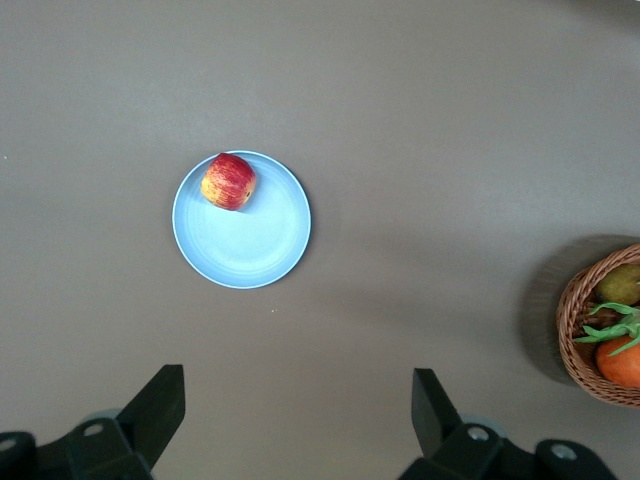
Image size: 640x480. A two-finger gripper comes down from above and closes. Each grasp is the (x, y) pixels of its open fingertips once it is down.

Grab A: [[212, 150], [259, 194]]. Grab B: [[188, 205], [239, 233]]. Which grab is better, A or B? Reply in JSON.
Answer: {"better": "A", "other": "misses"}

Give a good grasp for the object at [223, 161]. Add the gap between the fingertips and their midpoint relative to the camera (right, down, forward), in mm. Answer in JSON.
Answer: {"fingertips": [[203, 169], [256, 195]], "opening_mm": 80, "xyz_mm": [-127, -84, 531]}

